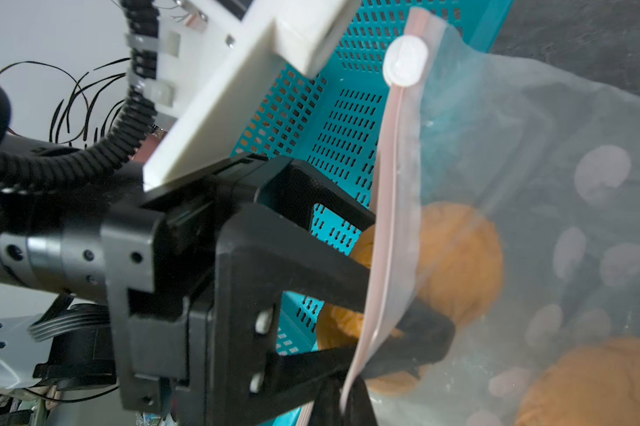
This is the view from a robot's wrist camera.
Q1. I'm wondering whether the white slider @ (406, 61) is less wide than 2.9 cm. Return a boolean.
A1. True

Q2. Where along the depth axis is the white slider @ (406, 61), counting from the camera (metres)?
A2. 0.099 m

